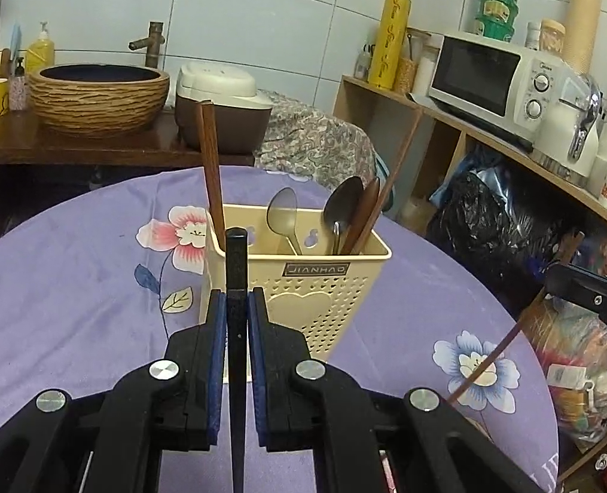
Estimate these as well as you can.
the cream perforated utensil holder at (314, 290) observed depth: 28cm
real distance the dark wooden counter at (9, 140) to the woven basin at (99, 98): 25cm
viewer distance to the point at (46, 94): 62cm
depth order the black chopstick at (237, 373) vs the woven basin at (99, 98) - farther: the woven basin
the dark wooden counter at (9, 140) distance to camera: 62cm
